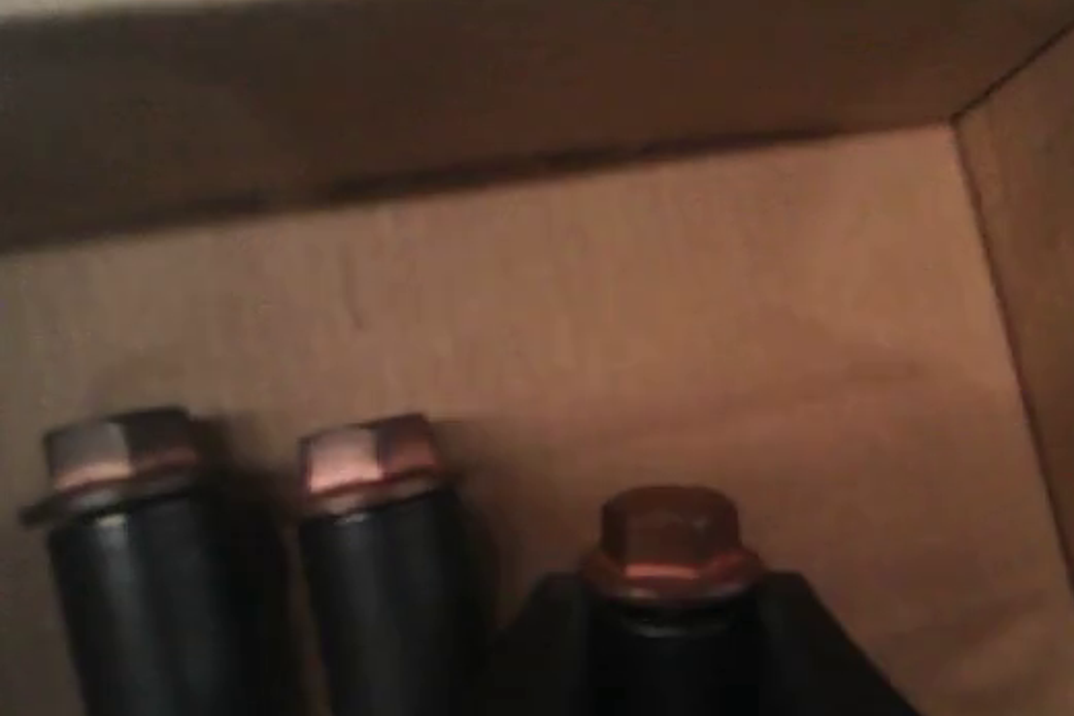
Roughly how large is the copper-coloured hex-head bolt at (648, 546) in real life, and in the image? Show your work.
Actual size ~ 1.6 cm
Edge pixels: (596, 546), (745, 546)
Apparent size = 745 - 596 = 149 px
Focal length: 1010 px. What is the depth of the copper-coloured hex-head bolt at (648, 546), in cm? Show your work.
Distance from the camera = focal length * actual size / apparent size = 1010 * 1.6 / 149 = 10.8 cm
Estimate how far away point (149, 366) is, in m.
0.118
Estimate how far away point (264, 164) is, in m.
0.111
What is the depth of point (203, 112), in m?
0.096
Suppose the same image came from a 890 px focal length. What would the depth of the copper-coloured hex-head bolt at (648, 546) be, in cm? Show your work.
Distance from the camera = focal length * actual size / apparent size = 890 * 1.6 / 149 = 9.6 cm
